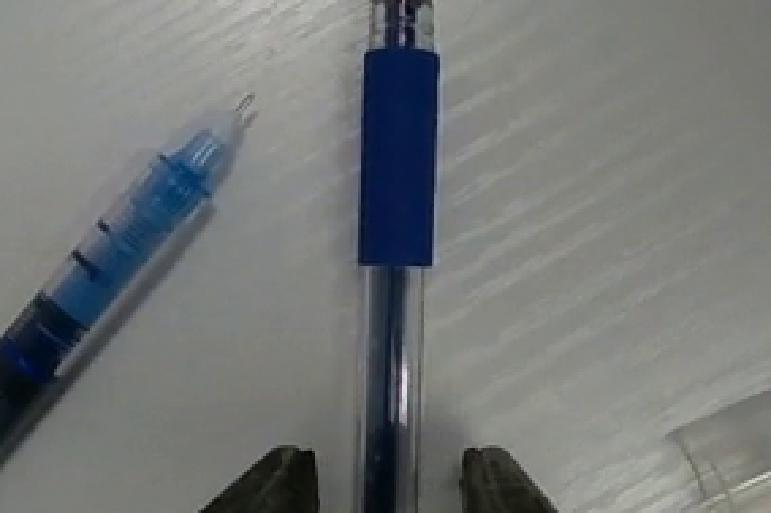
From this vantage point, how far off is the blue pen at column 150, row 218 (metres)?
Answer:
0.141
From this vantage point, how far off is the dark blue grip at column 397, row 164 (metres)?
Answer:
0.143
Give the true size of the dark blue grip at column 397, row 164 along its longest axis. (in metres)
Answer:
0.029
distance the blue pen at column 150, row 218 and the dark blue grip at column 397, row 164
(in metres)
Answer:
0.034
